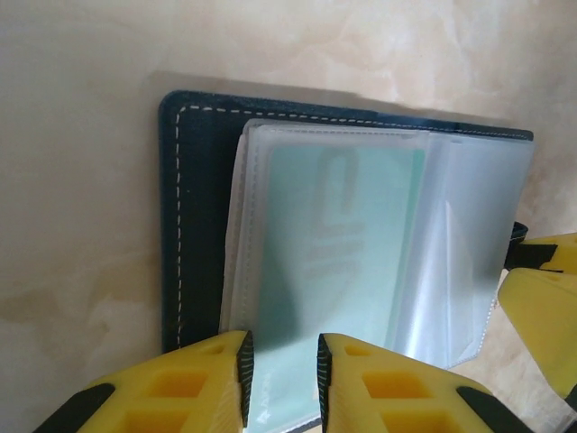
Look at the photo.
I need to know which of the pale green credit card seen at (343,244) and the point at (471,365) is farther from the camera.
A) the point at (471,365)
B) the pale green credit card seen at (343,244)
A)
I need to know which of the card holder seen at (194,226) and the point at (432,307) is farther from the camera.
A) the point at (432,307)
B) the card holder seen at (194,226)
A)
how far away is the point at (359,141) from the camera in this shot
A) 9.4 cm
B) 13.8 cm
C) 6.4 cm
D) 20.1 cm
A)
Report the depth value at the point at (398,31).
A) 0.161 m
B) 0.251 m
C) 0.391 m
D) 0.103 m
D)
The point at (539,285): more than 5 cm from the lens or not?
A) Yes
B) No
A)
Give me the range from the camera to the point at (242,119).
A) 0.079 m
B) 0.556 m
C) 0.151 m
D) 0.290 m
A)
